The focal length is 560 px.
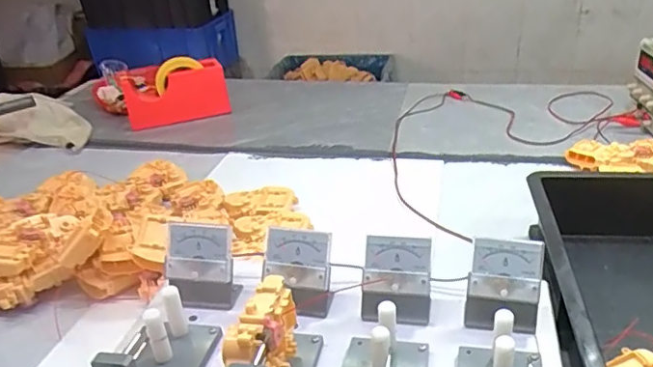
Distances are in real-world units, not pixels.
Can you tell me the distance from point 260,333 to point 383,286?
0.472 feet

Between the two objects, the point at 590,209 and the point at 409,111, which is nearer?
the point at 590,209

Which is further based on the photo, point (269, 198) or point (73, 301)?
point (269, 198)

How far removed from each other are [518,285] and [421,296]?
0.286ft

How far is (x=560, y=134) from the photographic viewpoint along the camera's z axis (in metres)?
1.064

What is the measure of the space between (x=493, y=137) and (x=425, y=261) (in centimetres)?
63.9

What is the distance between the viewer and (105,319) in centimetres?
65.6

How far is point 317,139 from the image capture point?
110.1 centimetres

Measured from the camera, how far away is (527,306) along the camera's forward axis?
486 mm

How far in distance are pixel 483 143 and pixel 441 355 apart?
2.167ft

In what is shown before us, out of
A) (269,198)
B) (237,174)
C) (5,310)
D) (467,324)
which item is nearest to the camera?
(467,324)

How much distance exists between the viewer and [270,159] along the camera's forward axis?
1.033 meters

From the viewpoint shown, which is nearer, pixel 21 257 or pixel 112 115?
pixel 21 257

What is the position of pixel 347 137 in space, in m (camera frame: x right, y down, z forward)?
(0.044, -0.088, 1.098)

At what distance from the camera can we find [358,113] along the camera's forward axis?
121.9 cm

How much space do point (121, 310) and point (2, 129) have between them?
23.81 inches

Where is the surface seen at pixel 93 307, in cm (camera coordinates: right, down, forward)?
(-27.1, 14.6, 67.4)

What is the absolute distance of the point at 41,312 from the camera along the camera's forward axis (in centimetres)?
67.8

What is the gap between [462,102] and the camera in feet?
4.111

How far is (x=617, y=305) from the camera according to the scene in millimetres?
611

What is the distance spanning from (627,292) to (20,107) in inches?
41.49

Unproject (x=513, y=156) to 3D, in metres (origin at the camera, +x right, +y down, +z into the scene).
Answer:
(0.336, -0.048, 0.980)

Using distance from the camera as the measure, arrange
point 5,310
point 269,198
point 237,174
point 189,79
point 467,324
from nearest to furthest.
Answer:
1. point 467,324
2. point 5,310
3. point 269,198
4. point 237,174
5. point 189,79
